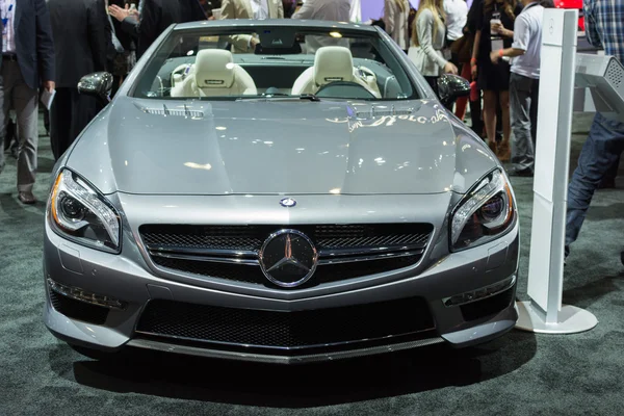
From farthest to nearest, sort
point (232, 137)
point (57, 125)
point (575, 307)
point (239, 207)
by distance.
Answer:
point (57, 125), point (575, 307), point (232, 137), point (239, 207)

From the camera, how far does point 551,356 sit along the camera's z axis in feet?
10.2

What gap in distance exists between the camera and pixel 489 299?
2.76 metres

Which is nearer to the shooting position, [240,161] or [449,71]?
[240,161]

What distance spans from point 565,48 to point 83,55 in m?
4.37

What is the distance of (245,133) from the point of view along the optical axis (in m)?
3.03

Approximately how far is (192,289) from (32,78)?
3.61m

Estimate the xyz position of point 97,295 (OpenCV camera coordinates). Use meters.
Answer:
(-0.65, 0.27, 2.60)

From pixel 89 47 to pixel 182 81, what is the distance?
9.13 ft

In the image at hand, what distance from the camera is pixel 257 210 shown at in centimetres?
253

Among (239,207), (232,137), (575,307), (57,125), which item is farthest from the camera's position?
(57,125)

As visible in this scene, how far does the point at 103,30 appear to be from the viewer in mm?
6617

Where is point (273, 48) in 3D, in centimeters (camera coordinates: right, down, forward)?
(-20, -81, 432)

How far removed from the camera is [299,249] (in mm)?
2514

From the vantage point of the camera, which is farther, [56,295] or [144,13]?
[144,13]

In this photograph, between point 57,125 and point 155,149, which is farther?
point 57,125

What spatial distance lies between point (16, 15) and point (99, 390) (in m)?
3.54

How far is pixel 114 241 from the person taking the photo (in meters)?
2.58

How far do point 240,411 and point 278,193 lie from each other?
0.68 meters

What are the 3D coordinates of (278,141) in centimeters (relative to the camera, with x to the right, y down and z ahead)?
(-12, -23, 295)

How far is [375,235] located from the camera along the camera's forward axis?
2580mm

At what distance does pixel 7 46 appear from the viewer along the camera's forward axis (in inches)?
220

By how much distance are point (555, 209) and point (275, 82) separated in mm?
1917
